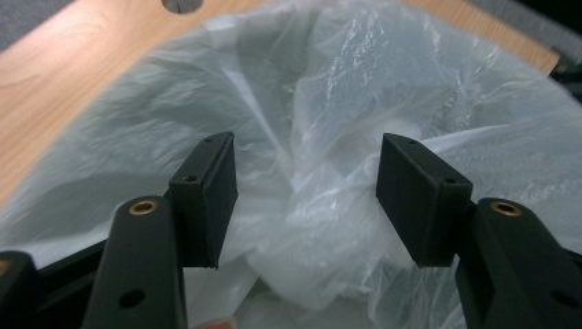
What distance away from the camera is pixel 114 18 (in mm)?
333

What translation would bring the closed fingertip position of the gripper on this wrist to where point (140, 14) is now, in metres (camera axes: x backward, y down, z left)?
(-0.232, -0.168, 0.177)

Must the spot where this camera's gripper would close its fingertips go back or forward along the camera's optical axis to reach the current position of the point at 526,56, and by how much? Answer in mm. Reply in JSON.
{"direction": "forward", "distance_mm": 262}

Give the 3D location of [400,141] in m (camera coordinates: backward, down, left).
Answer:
(-0.103, -0.008, -0.038)

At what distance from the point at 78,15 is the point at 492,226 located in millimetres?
425

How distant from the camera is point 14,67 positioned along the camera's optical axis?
300 mm

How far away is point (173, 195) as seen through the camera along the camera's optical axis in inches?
3.03

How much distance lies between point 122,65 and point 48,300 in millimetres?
313

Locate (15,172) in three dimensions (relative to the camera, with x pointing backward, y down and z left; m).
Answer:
(-0.268, 0.007, 0.249)

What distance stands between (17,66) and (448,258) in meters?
0.409

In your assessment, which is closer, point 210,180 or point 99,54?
point 210,180

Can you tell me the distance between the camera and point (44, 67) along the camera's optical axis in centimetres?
30.4

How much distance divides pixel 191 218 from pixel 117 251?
2.1cm

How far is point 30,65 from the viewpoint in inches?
11.94

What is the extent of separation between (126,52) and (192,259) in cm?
31.9

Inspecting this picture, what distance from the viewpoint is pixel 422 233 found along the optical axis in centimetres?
8.4

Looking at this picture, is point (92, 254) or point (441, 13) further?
point (441, 13)

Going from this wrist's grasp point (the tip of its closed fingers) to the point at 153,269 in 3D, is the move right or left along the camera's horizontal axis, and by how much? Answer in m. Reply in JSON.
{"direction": "left", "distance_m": 0.031}

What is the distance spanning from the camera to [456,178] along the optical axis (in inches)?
3.10

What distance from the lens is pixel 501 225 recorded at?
0.067 m

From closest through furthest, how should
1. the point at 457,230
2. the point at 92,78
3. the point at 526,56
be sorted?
the point at 457,230
the point at 92,78
the point at 526,56

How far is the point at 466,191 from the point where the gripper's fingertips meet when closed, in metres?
0.052

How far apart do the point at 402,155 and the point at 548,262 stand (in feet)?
0.153

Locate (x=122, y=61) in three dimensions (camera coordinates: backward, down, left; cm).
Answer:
(-31.7, -11.1, 18.0)

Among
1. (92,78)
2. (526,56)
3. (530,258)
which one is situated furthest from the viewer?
(526,56)

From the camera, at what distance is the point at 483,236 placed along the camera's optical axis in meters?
0.068

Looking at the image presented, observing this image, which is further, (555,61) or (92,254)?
(555,61)
